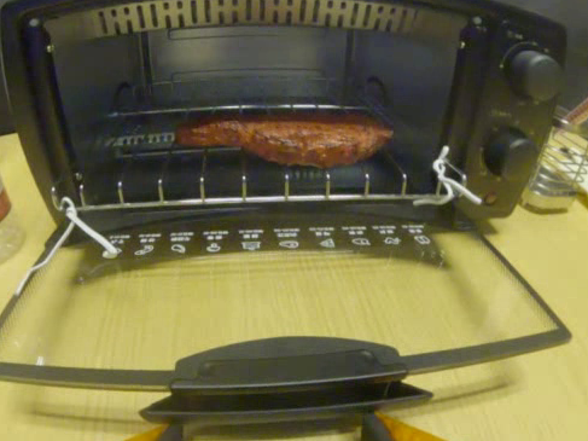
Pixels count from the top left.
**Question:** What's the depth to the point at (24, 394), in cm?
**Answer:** Roughly 14.9 centimetres

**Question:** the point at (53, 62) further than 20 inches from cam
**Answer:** No

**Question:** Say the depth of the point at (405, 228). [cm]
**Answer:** Roughly 27.2 centimetres

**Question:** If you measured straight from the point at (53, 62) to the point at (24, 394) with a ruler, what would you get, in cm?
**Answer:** Roughly 22.2 centimetres

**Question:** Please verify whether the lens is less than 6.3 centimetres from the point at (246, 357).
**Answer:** No

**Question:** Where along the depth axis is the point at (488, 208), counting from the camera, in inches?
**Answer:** Roughly 10.8 inches

